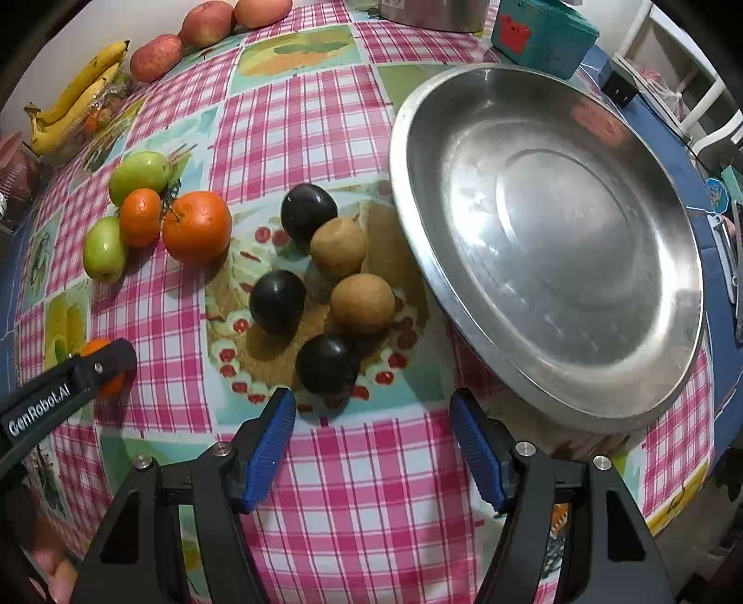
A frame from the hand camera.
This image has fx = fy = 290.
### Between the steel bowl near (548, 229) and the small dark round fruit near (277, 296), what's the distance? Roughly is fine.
147 mm.

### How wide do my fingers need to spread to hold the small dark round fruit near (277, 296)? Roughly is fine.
24 mm.

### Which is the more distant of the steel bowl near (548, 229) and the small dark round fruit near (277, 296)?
The steel bowl.

